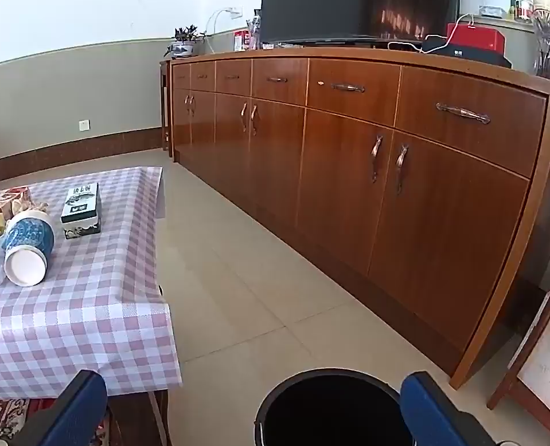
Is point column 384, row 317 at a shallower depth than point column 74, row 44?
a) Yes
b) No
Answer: a
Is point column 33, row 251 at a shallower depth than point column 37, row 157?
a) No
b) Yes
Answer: b
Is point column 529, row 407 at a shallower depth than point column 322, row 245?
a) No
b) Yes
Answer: b
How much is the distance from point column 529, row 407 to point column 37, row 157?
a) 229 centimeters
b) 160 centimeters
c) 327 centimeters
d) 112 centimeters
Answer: c
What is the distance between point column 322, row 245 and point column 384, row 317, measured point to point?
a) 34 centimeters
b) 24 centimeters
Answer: a
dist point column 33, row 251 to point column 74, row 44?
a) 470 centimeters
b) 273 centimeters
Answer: b
